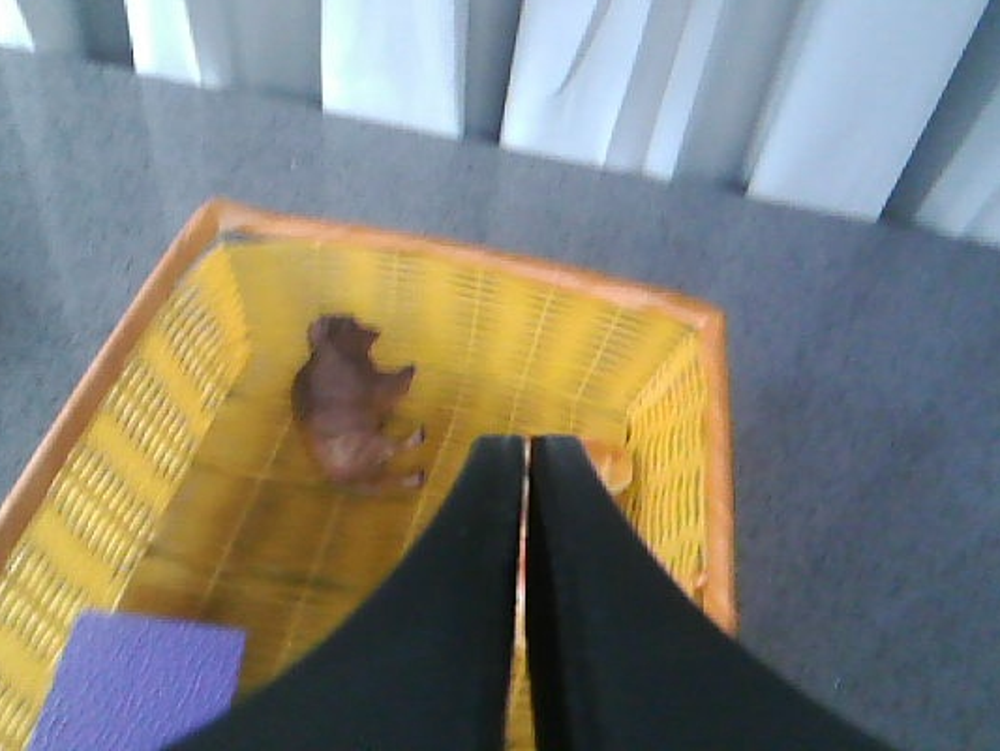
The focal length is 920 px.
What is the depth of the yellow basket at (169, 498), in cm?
40.5
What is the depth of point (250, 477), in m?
0.449
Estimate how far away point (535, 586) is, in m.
0.095
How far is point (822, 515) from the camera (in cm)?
49.4
